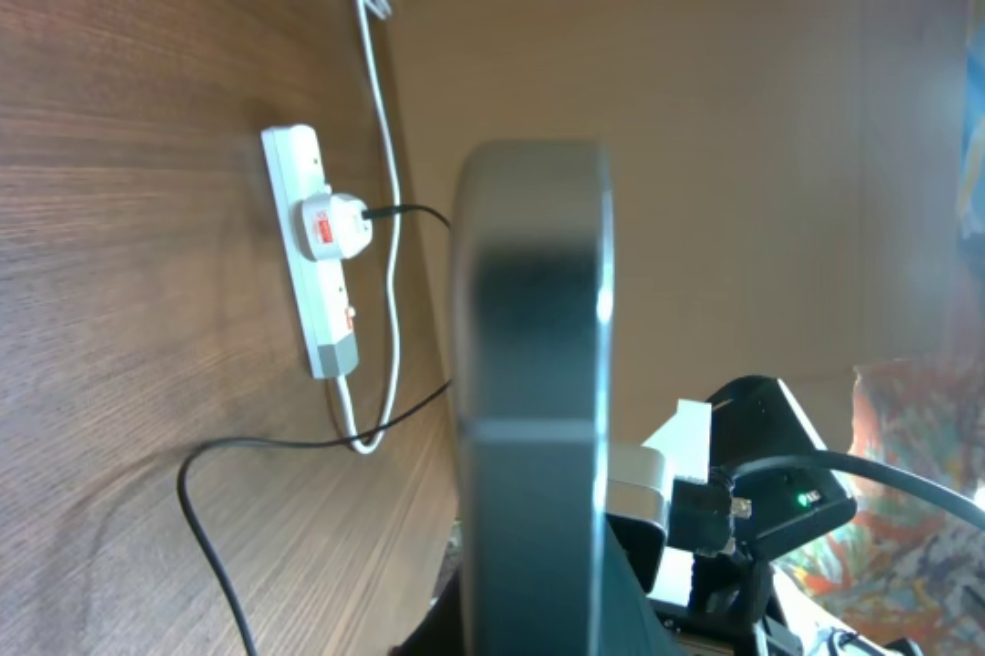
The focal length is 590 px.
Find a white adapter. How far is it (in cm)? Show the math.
Pixel: (325, 230)
Endpoints: (304, 126), (355, 367)
Size in the image = sqrt((355 - 304)**2 + (367 - 126)**2) = 246 px
Real size ~ 20.1 cm
Depth = focal length * real size / size in the image = 590 * 20.1 / 246 = 48.2 cm
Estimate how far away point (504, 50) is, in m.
0.779
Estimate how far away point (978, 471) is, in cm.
259.4
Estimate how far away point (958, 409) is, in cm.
252.3
